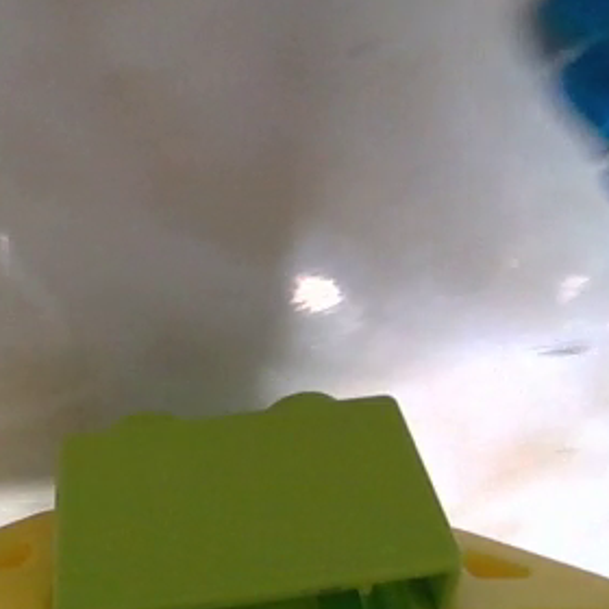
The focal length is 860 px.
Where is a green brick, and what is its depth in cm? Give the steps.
Location: (255, 562)
Endpoints: (57, 578), (455, 578)
Size in the image = 455 - 57 = 398 px
Real size ≈ 3.4 cm
Depth = focal length × real size / size in the image = 860 × 3.4 / 398 = 7.3 cm
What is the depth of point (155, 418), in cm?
8.5
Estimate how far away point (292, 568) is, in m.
0.070
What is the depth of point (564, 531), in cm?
14.1
